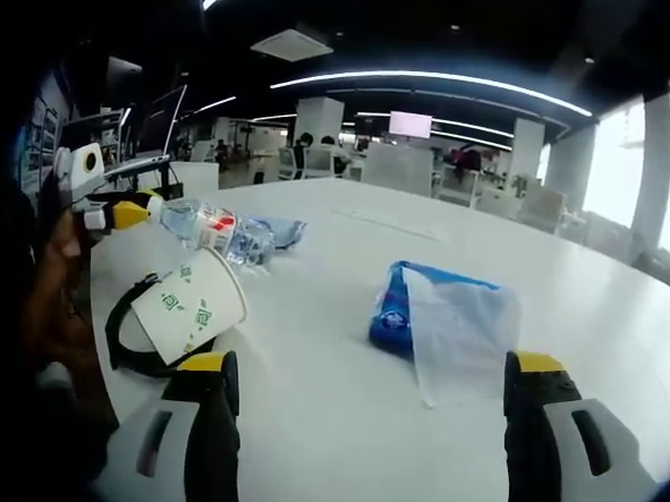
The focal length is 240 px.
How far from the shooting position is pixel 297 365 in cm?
17.9

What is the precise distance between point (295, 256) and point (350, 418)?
0.268 meters

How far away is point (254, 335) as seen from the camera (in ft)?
0.668

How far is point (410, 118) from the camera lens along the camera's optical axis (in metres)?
2.839

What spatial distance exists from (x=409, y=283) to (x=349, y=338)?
0.252 ft

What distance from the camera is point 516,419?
0.154 ft

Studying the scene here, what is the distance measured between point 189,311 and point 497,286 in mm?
273

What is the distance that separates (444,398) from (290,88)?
574.8cm

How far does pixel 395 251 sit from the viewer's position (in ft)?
1.406

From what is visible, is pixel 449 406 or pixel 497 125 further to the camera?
pixel 497 125

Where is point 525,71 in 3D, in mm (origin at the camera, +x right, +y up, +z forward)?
(2573, 2582, 1828)

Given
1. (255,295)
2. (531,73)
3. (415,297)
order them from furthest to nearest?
(531,73) > (255,295) > (415,297)

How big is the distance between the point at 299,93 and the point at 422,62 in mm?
2817

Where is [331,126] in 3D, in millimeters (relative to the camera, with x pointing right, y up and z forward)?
(-136, 2678, 4687)

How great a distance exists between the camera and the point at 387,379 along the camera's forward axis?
0.170 meters

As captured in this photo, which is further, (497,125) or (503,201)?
(497,125)

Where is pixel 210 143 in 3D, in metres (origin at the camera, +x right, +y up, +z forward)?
(-1.493, 1.227, 2.326)

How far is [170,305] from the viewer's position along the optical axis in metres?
0.135

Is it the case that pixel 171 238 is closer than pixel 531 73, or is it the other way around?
pixel 171 238

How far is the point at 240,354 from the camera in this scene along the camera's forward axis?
0.180m

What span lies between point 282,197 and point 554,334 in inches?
30.90

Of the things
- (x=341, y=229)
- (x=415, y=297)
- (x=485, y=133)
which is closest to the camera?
(x=415, y=297)

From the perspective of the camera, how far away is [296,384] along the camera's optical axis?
0.160 metres
